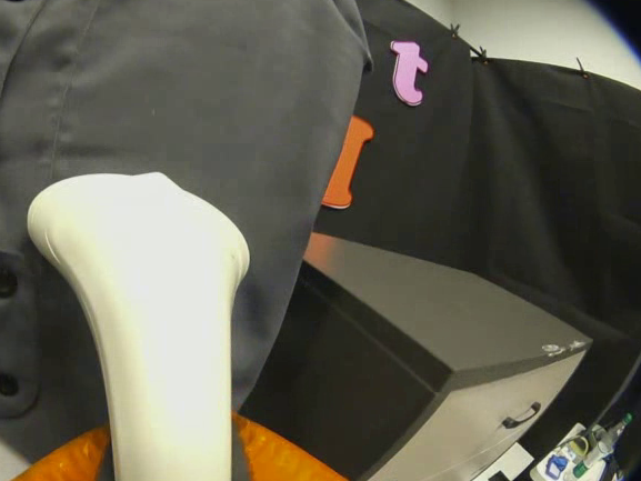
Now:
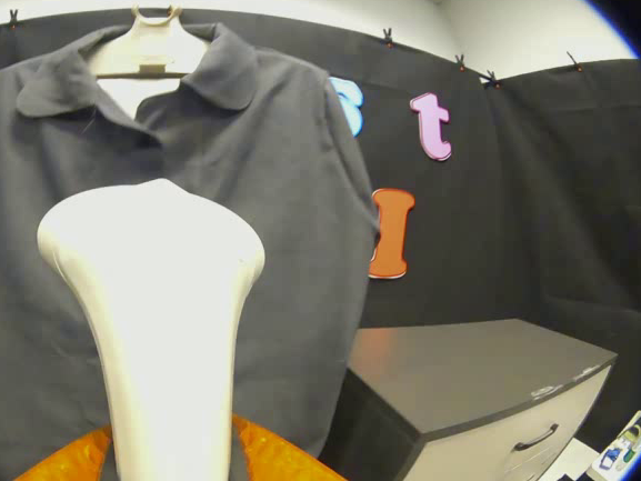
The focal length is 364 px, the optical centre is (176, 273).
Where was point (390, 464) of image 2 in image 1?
[368, 420]
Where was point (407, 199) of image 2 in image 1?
[366, 130]
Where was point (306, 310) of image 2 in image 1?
[250, 135]
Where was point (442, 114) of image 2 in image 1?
[421, 65]
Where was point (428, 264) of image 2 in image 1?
[372, 201]
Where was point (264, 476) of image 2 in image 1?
on the gripper
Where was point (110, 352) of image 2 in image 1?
moved
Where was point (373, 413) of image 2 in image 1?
[346, 324]
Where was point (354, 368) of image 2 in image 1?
[315, 265]
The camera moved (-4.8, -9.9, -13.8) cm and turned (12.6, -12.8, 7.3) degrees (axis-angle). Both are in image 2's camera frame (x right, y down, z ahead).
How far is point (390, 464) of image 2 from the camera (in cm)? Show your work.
Same point in image 1: (368, 420)
Lens distortion: too large to triangulate
Estimated depth ≈ 25.9 cm
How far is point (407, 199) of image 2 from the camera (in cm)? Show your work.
Same point in image 1: (366, 130)
Lens distortion: too large to triangulate
Estimated depth ≈ 102.8 cm
